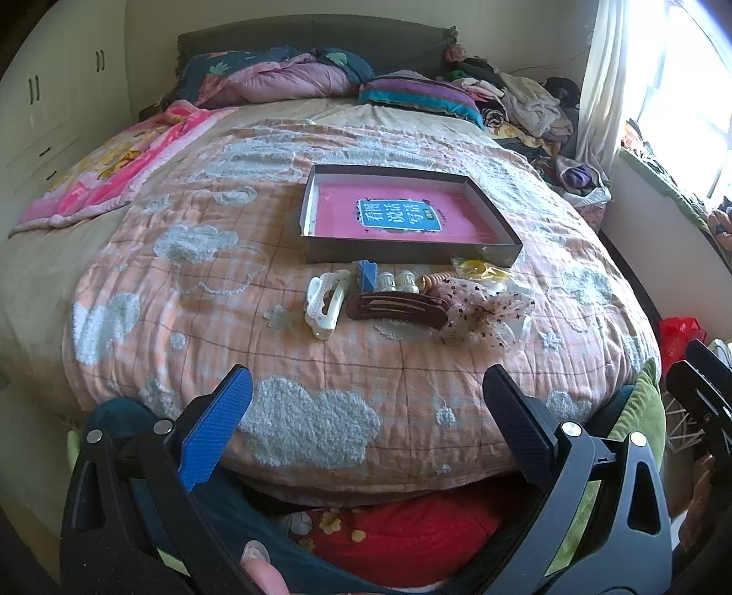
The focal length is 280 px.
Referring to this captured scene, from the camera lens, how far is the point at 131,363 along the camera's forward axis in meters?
0.223

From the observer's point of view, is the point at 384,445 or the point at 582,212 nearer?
the point at 384,445

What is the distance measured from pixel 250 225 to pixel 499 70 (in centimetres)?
230.7

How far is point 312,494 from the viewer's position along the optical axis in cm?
25.3

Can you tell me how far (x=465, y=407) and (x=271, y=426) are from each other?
18.5cm

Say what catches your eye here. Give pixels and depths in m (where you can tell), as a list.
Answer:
- peach cloud quilt [320,361]: 0.261 m
- long brown hair clip [395,309]: 0.292 m
- box [402,254]: 0.342 m
- spotted net bow [485,309]
- coiled hair tie [434,280]

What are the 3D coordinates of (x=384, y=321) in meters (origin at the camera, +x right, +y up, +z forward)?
(0.020, -0.032, 0.297)

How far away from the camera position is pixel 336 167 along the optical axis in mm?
473

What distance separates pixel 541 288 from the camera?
361 millimetres

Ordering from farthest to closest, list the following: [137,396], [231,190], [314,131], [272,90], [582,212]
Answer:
[582,212], [272,90], [314,131], [231,190], [137,396]

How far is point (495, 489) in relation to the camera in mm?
279

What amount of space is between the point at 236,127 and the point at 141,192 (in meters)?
0.481

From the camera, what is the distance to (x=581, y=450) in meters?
0.052

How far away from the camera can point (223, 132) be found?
0.736 metres

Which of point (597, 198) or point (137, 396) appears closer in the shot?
point (137, 396)

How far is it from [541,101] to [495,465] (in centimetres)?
203.2

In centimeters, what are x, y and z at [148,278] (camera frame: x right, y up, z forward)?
(-29.0, 1.8, 29.5)

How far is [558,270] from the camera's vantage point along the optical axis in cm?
39.0
